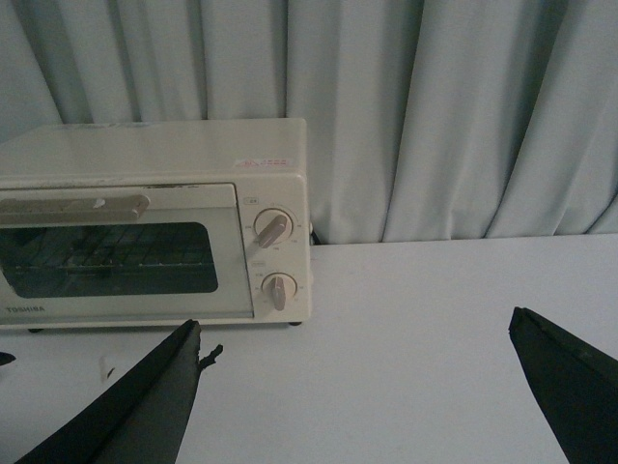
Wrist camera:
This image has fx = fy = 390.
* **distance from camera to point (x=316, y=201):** 57 centimetres
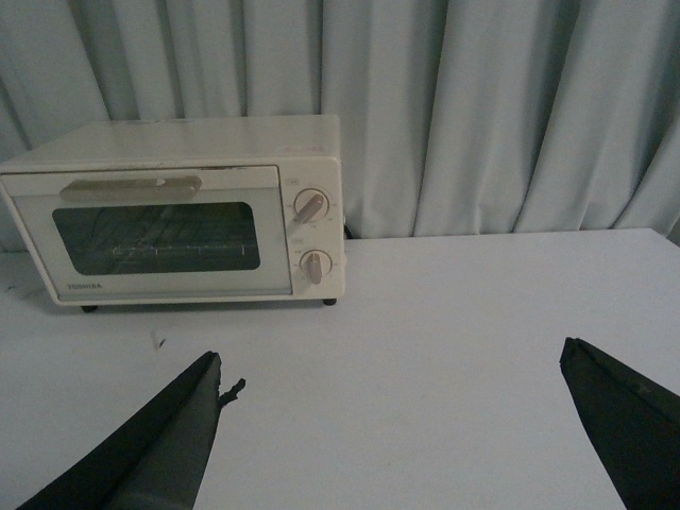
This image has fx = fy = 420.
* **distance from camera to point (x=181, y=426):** 8 centimetres
